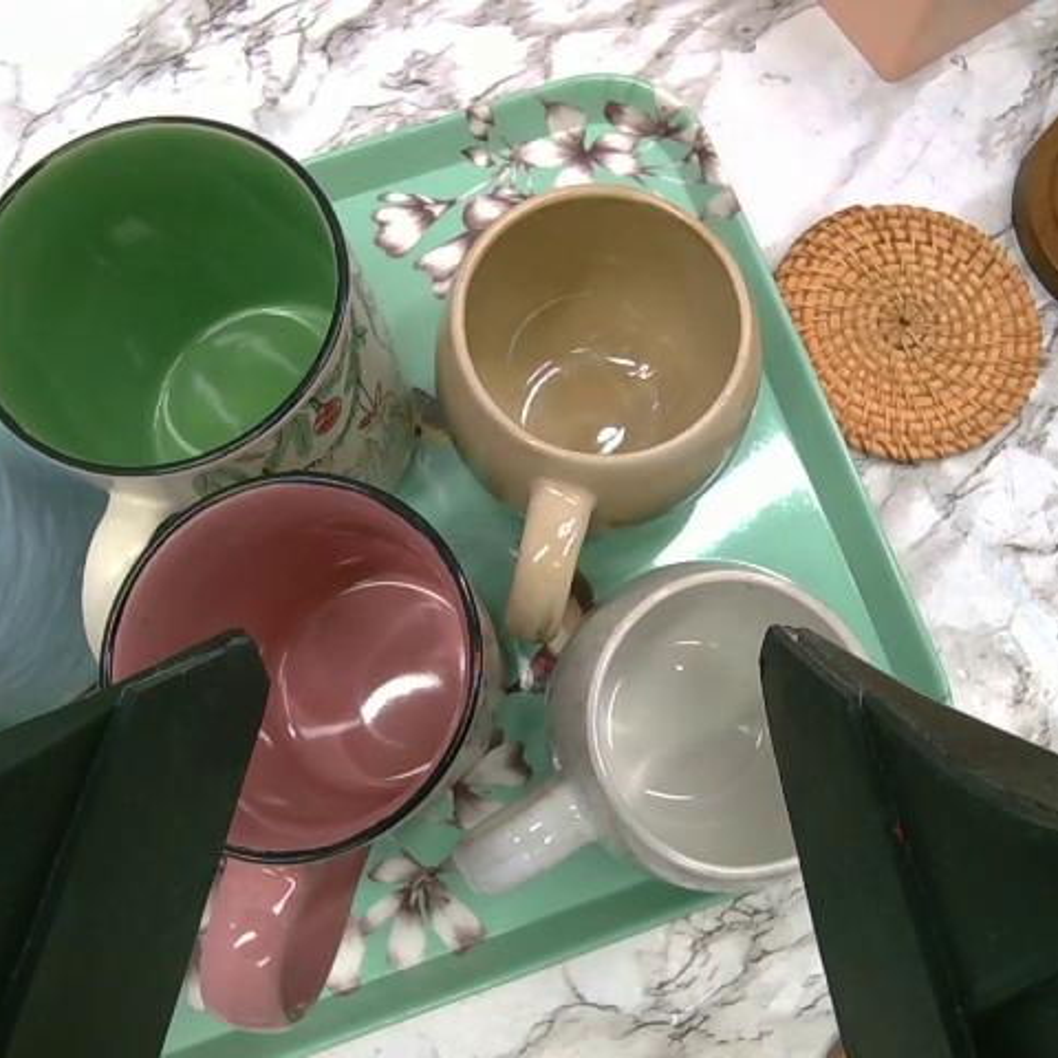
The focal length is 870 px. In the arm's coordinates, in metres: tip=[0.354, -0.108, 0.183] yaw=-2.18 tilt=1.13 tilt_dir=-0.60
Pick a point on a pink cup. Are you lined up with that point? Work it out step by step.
Pink cup: pixel (360, 611)
Going straight down, the gripper lands at: (539, 709)
Offset right in the image ~ -0.062 m
Offset up in the image ~ 0.033 m
Image right, in the arm's axes = (cos(yaw), sin(yaw)) = (cos(-2.18), sin(-2.18)) = (-0.572, -0.820)
Image up, in the arm's axes = (-sin(yaw), cos(yaw)) = (0.820, -0.572)
Move = offset right * image right + offset up * image up = -0.062 * (-0.572, -0.820) + 0.033 * (0.820, -0.572) = (0.063, 0.032) m
Target = tip + move = (0.354, -0.108) + (0.063, 0.032) = (0.417, -0.076) m
Distance to move = sqrt(0.063**2 + 0.032**2) = 0.071 m
Lined up (within 0.02 m)? 0.071 >= 0.02, so no
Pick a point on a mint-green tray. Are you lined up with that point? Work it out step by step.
Mint-green tray: pixel (415, 192)
Going straight down, the gripper lands at: (539, 709)
Offset right in the image ~ -0.050 m
Offset up in the image ~ 0.206 m
Image right, in the arm's axes = (cos(yaw), sin(yaw)) = (cos(-2.18), sin(-2.18)) = (-0.572, -0.820)
Image up, in the arm's axes = (-sin(yaw), cos(yaw)) = (0.820, -0.572)
Move = offset right * image right + offset up * image up = -0.050 * (-0.572, -0.820) + 0.206 * (0.820, -0.572) = (0.198, -0.077) m
Target = tip + move = (0.354, -0.108) + (0.198, -0.077) = (0.552, -0.185) m
Distance to move = sqrt(0.198**2 + (-0.077)**2) = 0.212 m
Lined up (within 0.02 m)? 0.212 >= 0.02, so no
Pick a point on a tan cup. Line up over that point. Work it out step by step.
Tan cup: pixel (600, 340)
Going straight down, the gripper lands at: (539, 709)
Offset right in the image ~ 0.023 m
Offset up in the image ~ 0.129 m
Image right, in the arm's axes = (cos(yaw), sin(yaw)) = (cos(-2.18), sin(-2.18)) = (-0.572, -0.820)
Image up, in the arm's axes = (-sin(yaw), cos(yaw)) = (0.820, -0.572)
Move = offset right * image right + offset up * image up = 0.023 * (-0.572, -0.820) + 0.129 * (0.820, -0.572) = (0.093, -0.093) m
Target = tip + move = (0.354, -0.108) + (0.093, -0.093) = (0.447, -0.201) m
Distance to move = sqrt(0.093**2 + (-0.093)**2) = 0.132 m
Lined up to begin with (within 0.02 m)? 0.132 >= 0.02, so no
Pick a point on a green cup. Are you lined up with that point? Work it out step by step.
Green cup: pixel (175, 331)
Going straight down, the gripper lands at: (539, 709)
Offset right in the image ~ -0.126 m
Offset up in the image ~ 0.129 m
Image right, in the arm's axes = (cos(yaw), sin(yaw)) = (cos(-2.18), sin(-2.18)) = (-0.572, -0.820)
Image up, in the arm's axes = (-sin(yaw), cos(yaw)) = (0.820, -0.572)
Move = offset right * image right + offset up * image up = -0.126 * (-0.572, -0.820) + 0.129 * (0.820, -0.572) = (0.178, 0.030) m
Target = tip + move = (0.354, -0.108) + (0.178, 0.030) = (0.532, -0.078) m
Distance to move = sqrt(0.178**2 + 0.030**2) = 0.181 m
Lined up (within 0.02 m)? 0.181 >= 0.02, so no
